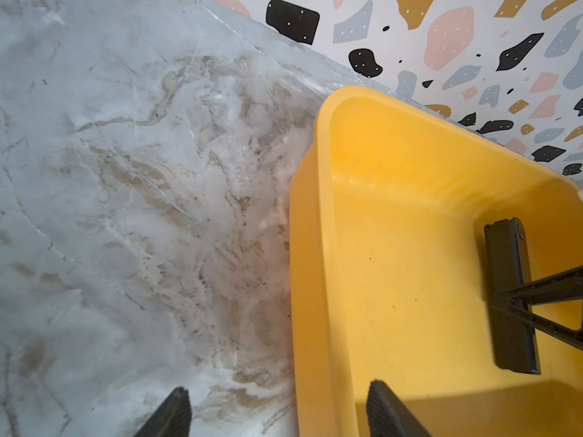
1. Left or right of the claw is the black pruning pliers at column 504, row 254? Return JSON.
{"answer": "right"}
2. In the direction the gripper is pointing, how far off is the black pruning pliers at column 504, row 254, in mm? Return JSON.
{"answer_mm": 162}
